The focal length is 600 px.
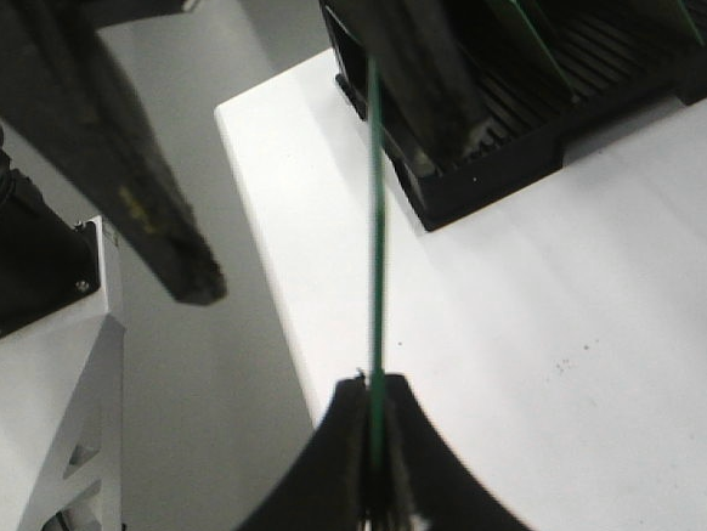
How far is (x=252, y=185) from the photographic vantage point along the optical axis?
1.518ft

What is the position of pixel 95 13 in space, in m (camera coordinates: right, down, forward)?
(-0.056, -0.054, 0.130)

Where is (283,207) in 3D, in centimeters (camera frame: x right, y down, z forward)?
(-5.1, -4.2, 43.5)

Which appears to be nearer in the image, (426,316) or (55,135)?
(55,135)

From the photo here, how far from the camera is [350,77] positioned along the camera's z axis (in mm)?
454

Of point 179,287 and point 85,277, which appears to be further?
point 85,277

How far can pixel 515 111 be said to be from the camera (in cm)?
36.8

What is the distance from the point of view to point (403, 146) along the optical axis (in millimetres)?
381

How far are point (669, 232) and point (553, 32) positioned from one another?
6.65 inches

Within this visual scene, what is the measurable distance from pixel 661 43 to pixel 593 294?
0.560 feet

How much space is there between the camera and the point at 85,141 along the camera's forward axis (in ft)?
0.31

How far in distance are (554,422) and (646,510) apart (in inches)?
2.00

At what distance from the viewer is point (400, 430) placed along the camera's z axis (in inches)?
3.57

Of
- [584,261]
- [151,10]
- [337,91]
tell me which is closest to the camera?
[151,10]

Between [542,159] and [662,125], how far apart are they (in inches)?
3.05

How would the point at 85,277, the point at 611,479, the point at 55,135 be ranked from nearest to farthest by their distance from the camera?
the point at 55,135, the point at 611,479, the point at 85,277

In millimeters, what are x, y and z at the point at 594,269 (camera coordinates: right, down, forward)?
(131, 2, 324)

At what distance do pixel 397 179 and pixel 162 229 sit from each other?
0.33 m

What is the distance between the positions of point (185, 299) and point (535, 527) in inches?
8.36

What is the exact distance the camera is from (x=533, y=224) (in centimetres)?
35.4

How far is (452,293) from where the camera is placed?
342mm

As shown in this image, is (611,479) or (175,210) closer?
(175,210)

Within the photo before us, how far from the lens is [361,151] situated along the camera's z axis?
0.45 metres
